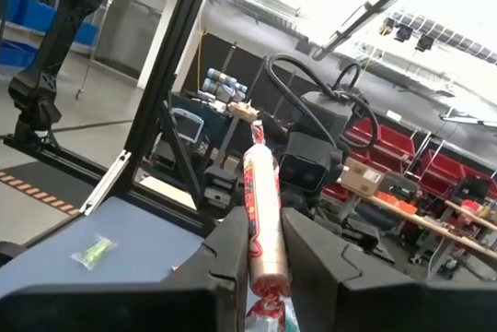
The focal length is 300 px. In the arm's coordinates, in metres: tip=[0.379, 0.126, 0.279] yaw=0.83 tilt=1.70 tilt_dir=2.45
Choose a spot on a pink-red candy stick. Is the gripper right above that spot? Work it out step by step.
Pink-red candy stick: at (263, 217)
Where the gripper would land: (265, 218)
Error right in the image ≈ -0.003 m
Error up in the image ≈ -0.009 m
Image right, in the arm's axes = (cos(yaw), sin(yaw)) = (cos(0.83), sin(0.83)) = (0.675, 0.738)
Image up, in the arm's axes = (-sin(yaw), cos(yaw)) = (-0.738, 0.675)
Move = error right × image right + error up × image up = -0.003 × (0.675, 0.738) + (-0.009) × (-0.738, 0.675) = (0.005, -0.008) m
Target = tip + move = (0.379, 0.126) + (0.005, -0.008) = (0.384, 0.118) m
Length of the move = √(0.005² + (-0.008)²) = 0.009 m
Lined up (within 0.02 m)? 0.009 < 0.02, so yes
